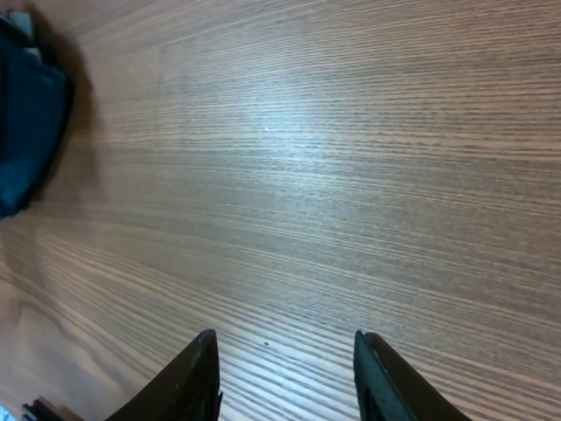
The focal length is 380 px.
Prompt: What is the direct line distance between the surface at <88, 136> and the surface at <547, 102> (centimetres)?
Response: 45 centimetres

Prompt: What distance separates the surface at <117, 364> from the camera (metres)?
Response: 0.42 metres

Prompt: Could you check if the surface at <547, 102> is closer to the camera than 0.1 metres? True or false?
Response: false

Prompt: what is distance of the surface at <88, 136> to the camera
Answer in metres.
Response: 0.45 metres

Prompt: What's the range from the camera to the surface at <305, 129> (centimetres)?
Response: 28 centimetres

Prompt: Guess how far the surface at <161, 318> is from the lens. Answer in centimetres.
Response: 38 centimetres

